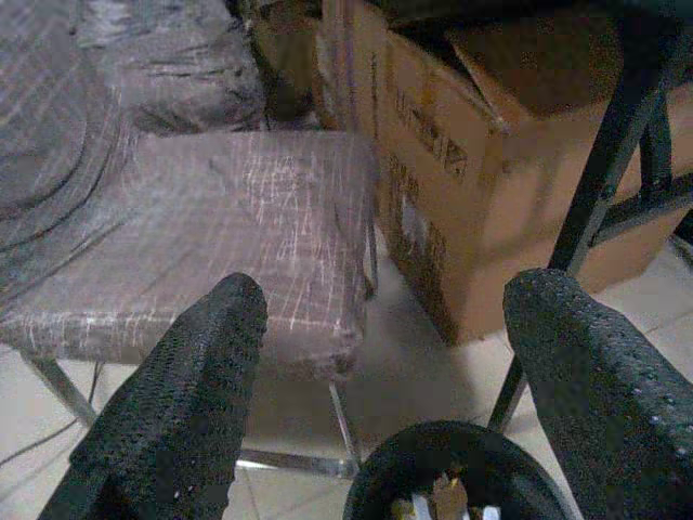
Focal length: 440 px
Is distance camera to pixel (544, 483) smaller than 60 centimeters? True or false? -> True
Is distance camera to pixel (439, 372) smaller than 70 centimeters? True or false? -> False
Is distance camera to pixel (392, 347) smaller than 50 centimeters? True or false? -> False
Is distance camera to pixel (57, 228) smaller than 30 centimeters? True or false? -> False
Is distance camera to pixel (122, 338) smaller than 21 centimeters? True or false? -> False
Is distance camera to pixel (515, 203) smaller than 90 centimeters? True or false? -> True
